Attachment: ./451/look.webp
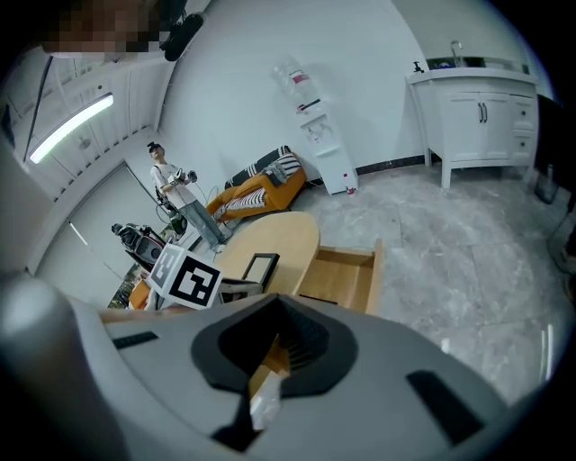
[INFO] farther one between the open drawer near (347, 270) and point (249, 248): point (249, 248)
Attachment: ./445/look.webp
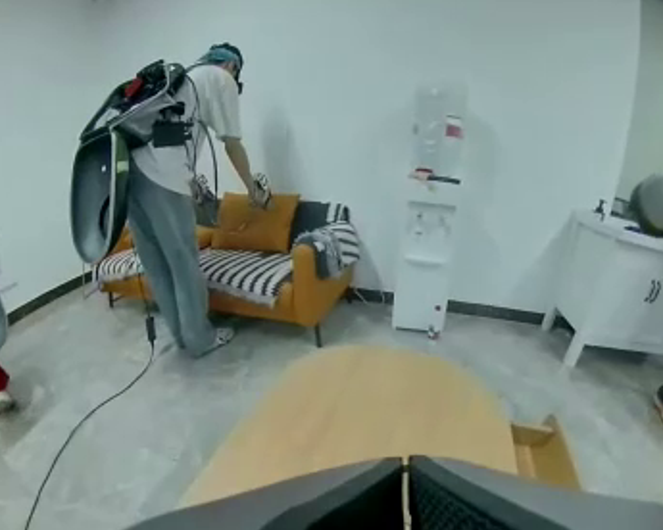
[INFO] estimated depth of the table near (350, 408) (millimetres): 494
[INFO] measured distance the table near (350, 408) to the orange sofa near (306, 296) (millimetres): 832
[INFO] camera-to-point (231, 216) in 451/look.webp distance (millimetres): 1916
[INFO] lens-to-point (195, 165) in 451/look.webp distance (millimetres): 2343
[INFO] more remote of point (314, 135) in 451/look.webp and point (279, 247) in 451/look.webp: point (314, 135) in 451/look.webp
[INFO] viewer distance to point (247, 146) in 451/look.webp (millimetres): 1631
